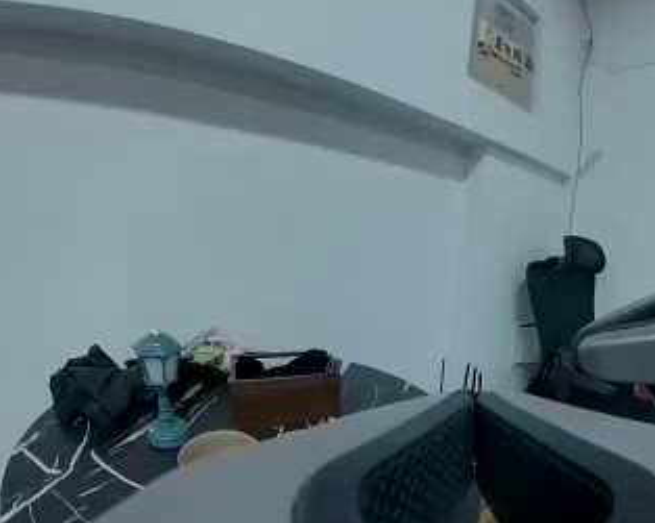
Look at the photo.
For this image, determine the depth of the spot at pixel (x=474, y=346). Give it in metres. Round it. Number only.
1.24
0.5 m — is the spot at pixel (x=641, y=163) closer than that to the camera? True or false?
false
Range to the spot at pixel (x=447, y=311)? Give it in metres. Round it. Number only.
1.23
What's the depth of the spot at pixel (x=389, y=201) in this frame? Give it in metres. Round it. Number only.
1.07
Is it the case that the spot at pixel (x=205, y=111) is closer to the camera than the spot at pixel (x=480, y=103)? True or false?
true
